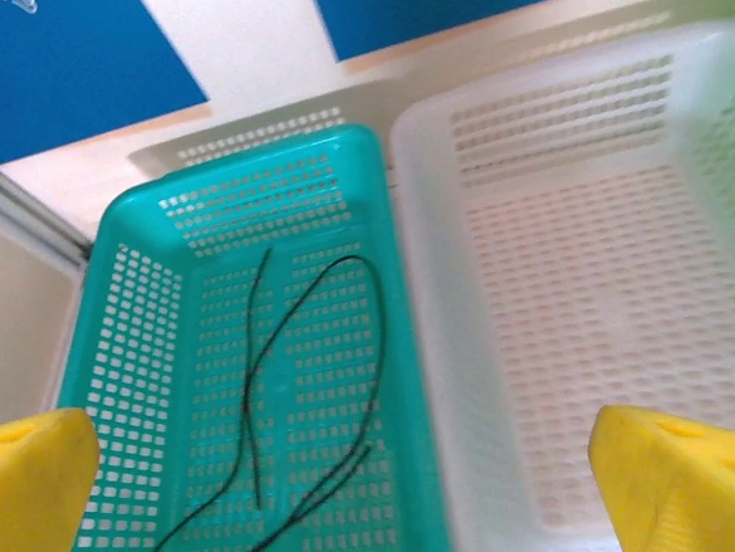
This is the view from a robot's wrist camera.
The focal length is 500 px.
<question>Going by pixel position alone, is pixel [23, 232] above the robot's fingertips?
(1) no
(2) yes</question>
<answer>2</answer>
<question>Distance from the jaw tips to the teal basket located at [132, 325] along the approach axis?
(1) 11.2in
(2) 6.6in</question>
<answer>1</answer>
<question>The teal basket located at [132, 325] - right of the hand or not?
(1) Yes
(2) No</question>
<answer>2</answer>
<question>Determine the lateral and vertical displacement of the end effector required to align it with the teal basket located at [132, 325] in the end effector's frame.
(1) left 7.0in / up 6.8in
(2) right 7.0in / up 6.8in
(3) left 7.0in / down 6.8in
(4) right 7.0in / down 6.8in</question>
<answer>3</answer>
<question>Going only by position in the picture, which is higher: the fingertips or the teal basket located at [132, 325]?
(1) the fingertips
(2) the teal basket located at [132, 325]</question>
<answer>2</answer>
